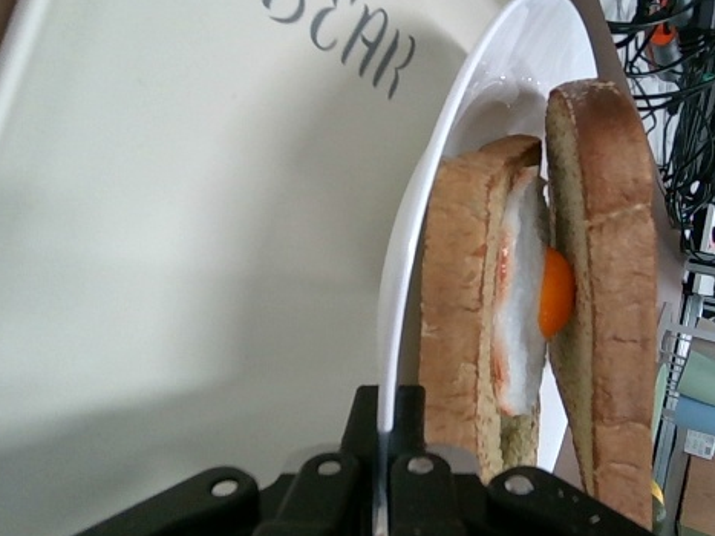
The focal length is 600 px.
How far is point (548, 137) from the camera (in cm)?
19.1
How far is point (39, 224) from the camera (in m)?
0.13
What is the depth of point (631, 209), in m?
0.15
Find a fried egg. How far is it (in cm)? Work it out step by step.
Pixel: (556, 294)
Edge pixels: (524, 414), (543, 182)
Size in the image = sqrt((543 - 524)^2 + (414 - 182)^2) = 233 px
Actual size: about 7.4 cm
Depth = focal length * actual size / size in the image = 600 * 7.4 / 233 = 19.1 cm
